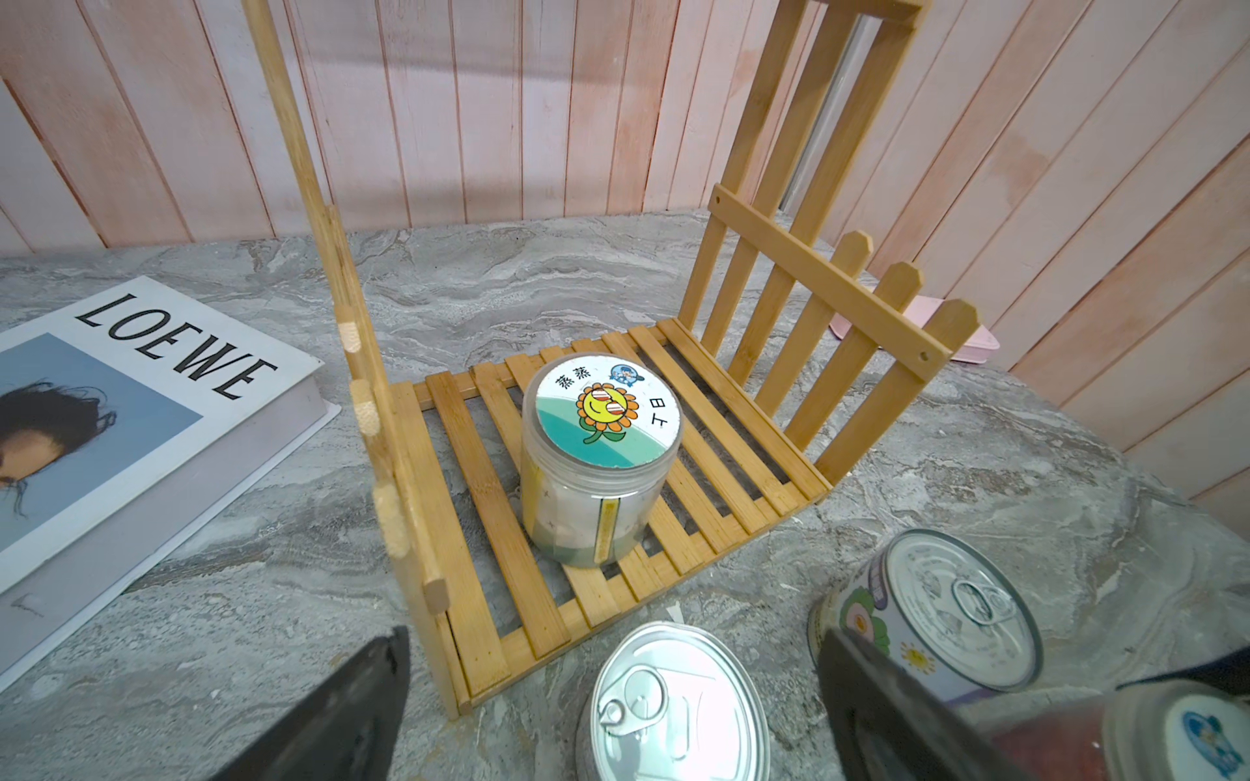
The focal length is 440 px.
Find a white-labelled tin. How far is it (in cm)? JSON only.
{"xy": [676, 704], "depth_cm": 18.2}
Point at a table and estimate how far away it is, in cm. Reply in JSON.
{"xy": [980, 472], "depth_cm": 39.6}
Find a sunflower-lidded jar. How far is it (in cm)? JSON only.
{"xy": [598, 459], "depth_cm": 19.6}
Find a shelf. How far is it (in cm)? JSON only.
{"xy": [823, 301], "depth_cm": 29.3}
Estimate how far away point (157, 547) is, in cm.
23.6
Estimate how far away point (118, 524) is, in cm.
21.3
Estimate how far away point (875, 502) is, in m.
0.351
